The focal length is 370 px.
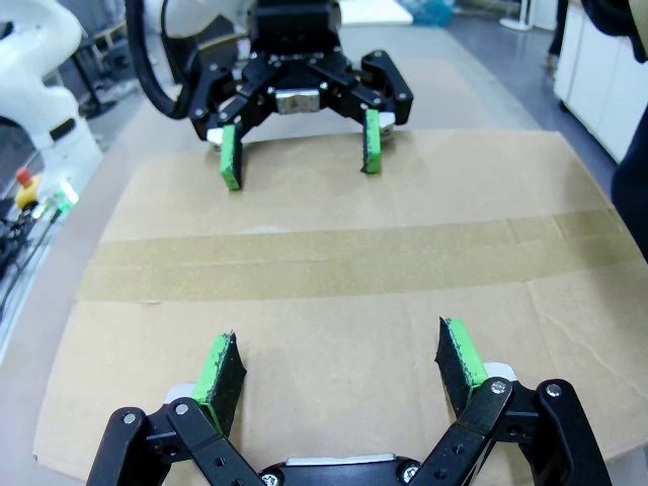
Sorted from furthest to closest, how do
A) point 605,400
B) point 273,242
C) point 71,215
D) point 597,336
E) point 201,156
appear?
point 71,215 > point 201,156 > point 273,242 > point 597,336 > point 605,400

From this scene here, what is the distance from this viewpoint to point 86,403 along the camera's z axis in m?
0.20

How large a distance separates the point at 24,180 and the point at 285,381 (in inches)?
32.71

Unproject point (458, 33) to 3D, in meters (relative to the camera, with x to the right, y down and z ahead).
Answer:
(1.381, -2.225, 3.166)

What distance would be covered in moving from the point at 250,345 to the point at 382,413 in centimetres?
8.8

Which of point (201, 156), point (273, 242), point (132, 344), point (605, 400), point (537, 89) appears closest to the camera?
point (605, 400)

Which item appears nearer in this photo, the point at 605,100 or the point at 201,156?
the point at 201,156

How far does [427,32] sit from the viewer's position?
318.2 cm

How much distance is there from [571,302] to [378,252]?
145 mm

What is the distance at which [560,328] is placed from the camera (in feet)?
0.68

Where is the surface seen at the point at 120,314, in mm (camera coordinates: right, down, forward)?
(-156, 49, 252)

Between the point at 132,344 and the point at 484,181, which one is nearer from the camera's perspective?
the point at 132,344

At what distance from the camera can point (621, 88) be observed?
1.40m

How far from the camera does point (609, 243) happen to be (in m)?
0.24

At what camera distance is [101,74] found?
291.5 centimetres

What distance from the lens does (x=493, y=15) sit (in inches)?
147.09

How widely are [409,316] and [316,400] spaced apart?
0.254 ft

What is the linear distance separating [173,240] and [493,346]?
0.854 ft

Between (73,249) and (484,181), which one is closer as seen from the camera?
(484,181)

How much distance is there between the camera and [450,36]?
309.0 cm

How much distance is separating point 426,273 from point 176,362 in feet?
0.58

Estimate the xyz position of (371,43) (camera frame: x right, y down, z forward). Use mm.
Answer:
(136, -597, 942)

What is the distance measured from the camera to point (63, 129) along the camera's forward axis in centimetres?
50.9
